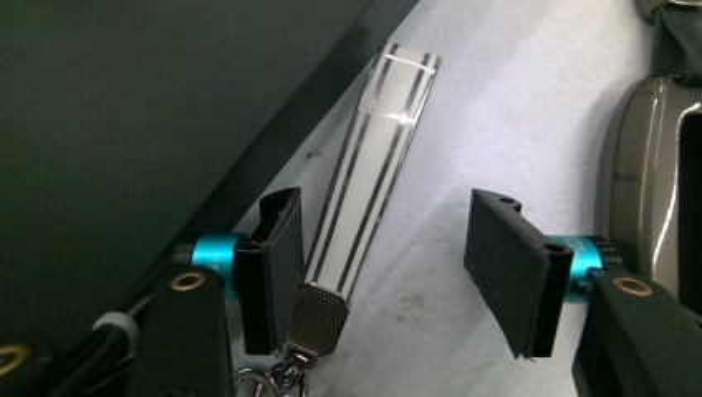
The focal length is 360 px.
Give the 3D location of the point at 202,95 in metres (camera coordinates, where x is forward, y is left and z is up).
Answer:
(0.116, 0.048, 0.034)

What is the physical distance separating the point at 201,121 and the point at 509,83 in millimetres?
100

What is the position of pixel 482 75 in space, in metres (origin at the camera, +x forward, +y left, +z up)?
(0.117, -0.043, 0.040)

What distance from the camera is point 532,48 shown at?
118 millimetres

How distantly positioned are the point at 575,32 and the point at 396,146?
79 mm

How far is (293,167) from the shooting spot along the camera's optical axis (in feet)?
0.37

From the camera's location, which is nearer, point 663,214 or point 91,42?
point 663,214

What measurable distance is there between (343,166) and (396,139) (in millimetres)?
16

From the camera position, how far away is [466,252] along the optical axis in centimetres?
10.5

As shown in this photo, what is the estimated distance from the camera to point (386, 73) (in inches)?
3.81

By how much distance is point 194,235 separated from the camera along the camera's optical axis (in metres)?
0.07

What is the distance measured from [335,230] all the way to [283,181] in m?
0.03

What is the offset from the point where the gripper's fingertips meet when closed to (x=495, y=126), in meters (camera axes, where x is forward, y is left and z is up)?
(0.000, -0.036, 0.030)

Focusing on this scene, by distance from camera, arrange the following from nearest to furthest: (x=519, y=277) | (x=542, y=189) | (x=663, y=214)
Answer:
(x=519, y=277)
(x=663, y=214)
(x=542, y=189)

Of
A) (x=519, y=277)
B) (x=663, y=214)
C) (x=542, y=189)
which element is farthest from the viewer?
(x=542, y=189)

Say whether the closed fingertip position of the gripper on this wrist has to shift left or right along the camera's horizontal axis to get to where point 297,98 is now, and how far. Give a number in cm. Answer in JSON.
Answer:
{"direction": "left", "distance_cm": 2.3}

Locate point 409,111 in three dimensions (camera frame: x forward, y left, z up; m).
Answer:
(0.095, -0.015, 0.023)

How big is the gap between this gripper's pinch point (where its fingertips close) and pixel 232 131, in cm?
5.5

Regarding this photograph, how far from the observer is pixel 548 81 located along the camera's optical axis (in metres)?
0.12

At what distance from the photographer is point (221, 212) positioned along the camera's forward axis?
0.309 feet

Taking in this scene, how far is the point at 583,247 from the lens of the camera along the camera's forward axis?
0.240 feet

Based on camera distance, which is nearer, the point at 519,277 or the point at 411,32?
the point at 519,277

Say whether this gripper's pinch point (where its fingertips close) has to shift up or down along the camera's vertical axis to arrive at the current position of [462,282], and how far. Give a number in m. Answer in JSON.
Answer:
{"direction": "down", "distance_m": 0.017}

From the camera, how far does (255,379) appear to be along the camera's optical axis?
99 mm

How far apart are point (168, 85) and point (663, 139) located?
0.14 m

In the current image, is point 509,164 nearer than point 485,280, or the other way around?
point 485,280

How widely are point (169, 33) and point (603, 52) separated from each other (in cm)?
14.4
